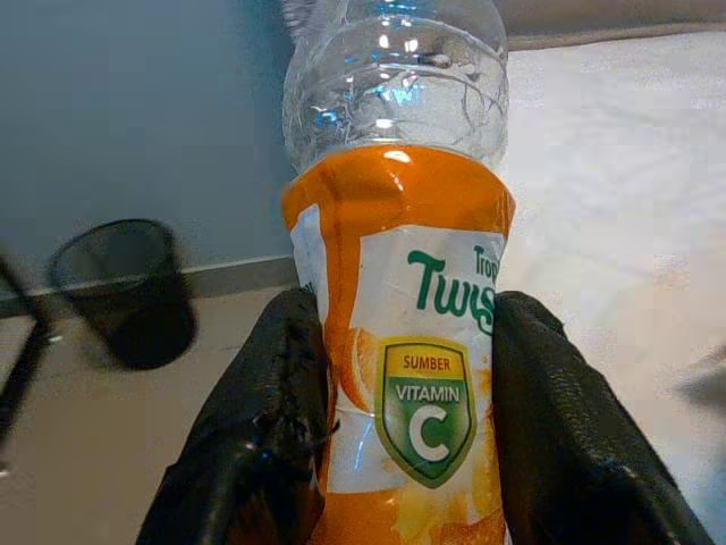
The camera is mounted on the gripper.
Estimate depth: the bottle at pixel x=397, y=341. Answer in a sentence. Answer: The depth at the bottle at pixel x=397, y=341 is 2.9 inches.
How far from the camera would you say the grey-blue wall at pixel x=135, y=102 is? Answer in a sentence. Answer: From the look of it, the grey-blue wall at pixel x=135, y=102 is 33.2 inches from the camera.
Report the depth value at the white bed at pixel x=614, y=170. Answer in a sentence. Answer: In this image, the depth of the white bed at pixel x=614, y=170 is roughly 18.3 inches.
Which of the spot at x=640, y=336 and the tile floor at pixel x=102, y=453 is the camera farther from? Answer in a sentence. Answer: In terms of distance to the camera, between the spot at x=640, y=336 and the tile floor at pixel x=102, y=453 the larger belongs to the tile floor at pixel x=102, y=453.
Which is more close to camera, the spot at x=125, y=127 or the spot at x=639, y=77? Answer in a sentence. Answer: In this photo, of the spot at x=125, y=127 and the spot at x=639, y=77, the one closer to the camera is the spot at x=639, y=77.
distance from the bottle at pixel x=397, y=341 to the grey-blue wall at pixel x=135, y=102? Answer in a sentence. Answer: A straight line from the bottle at pixel x=397, y=341 to the grey-blue wall at pixel x=135, y=102 would be 36.9 inches long.
